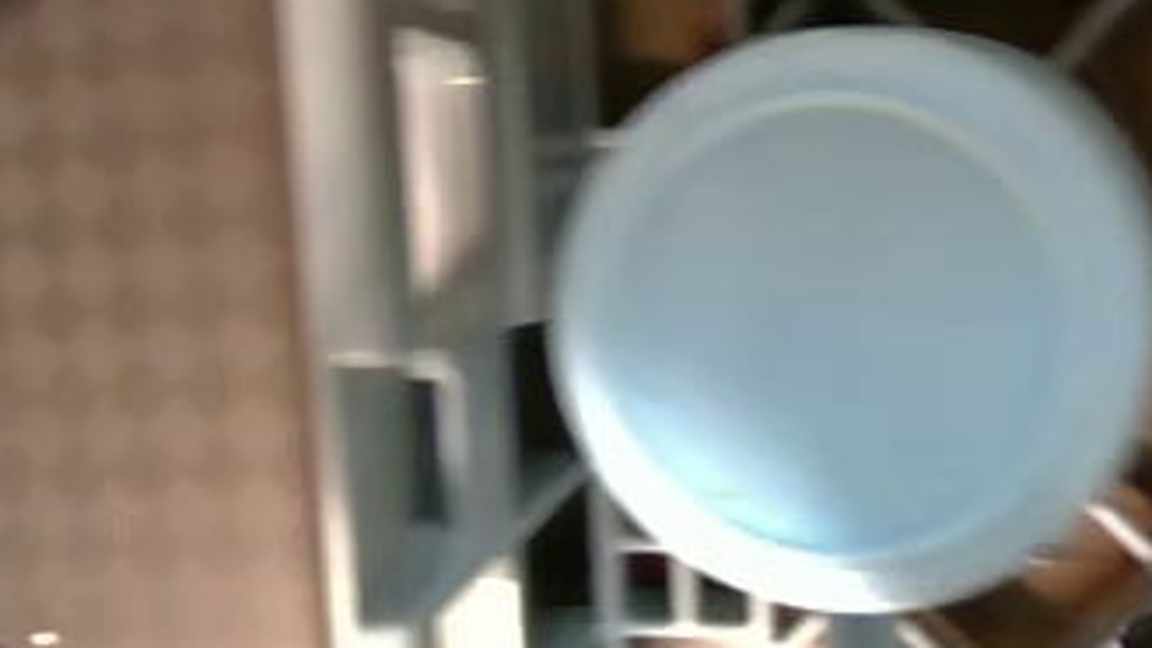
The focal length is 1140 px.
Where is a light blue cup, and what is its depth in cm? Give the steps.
Pixel: (859, 281)
Edge pixels: (823, 606), (887, 28)
Apparent span = sqrt((887 - 823)^2 + (606 - 28)^2) = 582 px
Physical span: about 5.5 cm
Depth = focal length * physical span / apparent span = 1140 * 5.5 / 582 = 10.8 cm
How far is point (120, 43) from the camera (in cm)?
23.7
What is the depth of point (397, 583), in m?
0.134
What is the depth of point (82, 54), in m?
0.239
